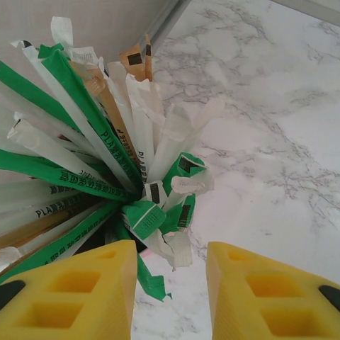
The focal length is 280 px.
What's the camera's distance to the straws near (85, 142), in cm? 20.3 centimetres
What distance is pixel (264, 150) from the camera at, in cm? 33.3 centimetres
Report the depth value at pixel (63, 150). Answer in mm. 160 millimetres
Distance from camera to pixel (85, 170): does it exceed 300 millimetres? no
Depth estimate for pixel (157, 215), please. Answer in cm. 12.3 centimetres
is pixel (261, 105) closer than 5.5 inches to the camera no
